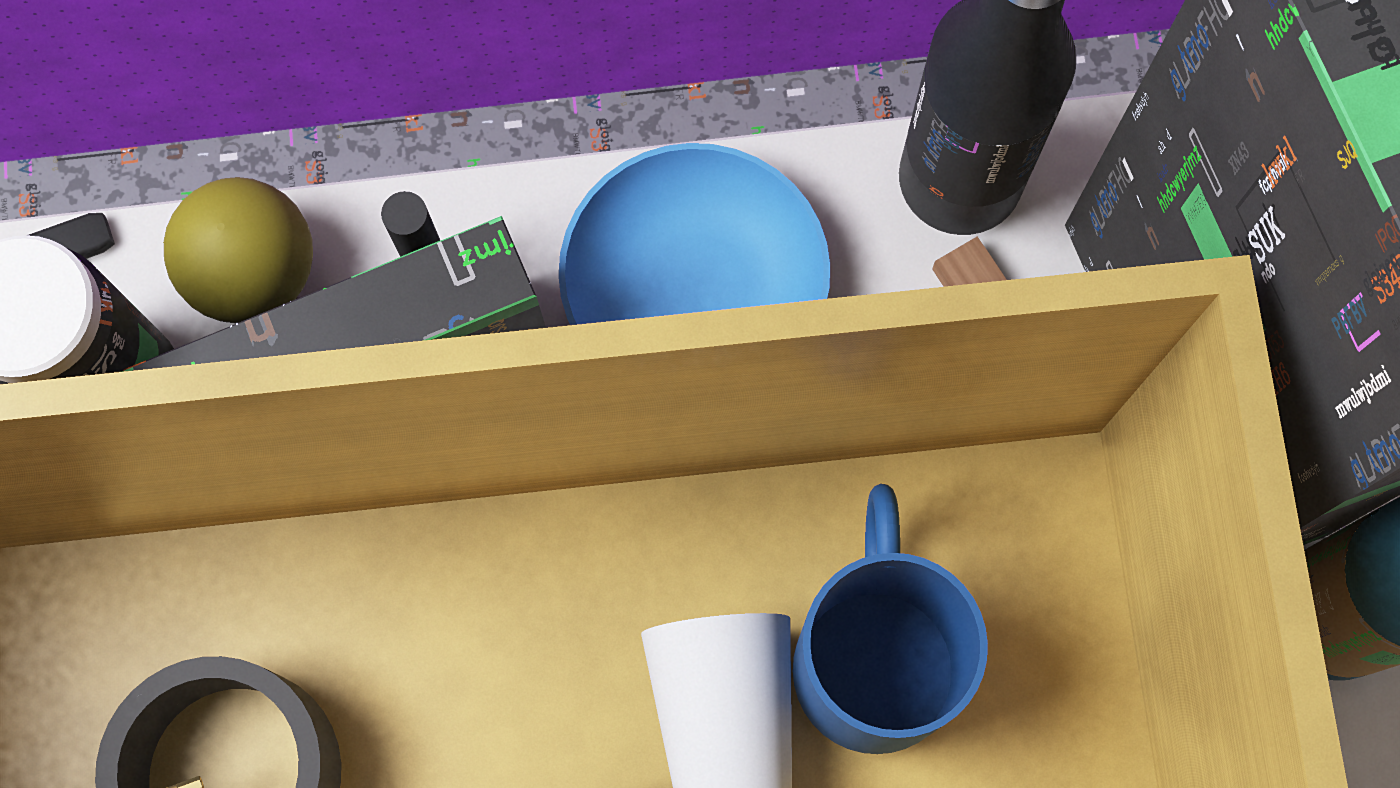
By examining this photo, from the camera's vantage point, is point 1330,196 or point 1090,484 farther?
point 1090,484

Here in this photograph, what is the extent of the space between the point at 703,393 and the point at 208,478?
21.1 centimetres

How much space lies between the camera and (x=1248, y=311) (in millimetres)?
681

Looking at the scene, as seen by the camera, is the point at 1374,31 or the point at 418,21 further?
the point at 418,21

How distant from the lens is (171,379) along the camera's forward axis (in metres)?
0.677

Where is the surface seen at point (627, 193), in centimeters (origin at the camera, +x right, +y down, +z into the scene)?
(-3.4, -9.4, 90.9)

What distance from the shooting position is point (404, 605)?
2.871ft

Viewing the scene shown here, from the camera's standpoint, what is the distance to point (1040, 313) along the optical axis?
683 mm

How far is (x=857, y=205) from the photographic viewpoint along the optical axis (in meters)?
0.924

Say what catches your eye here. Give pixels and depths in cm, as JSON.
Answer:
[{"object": "mug", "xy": [888, 644], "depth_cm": 86.6}, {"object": "ball", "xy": [237, 249], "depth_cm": 85.2}]

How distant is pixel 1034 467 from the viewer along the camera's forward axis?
889mm

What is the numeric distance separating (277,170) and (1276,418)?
115.0cm

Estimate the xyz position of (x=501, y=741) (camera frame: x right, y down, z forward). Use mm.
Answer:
(-88, 154, 860)

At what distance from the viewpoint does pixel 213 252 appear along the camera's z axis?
852 mm

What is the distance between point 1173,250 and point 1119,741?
224mm

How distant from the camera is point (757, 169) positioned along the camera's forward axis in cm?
90.2

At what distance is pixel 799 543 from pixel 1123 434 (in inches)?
6.01

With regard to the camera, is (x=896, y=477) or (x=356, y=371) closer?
(x=356, y=371)
